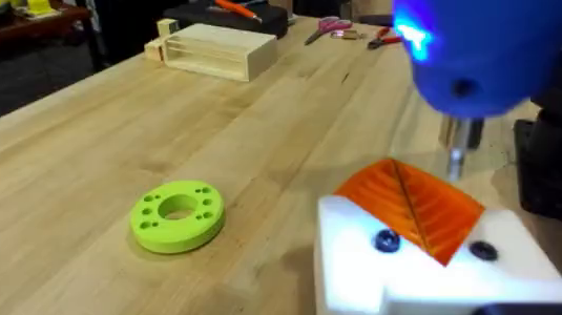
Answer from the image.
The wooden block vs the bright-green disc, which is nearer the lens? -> the bright-green disc
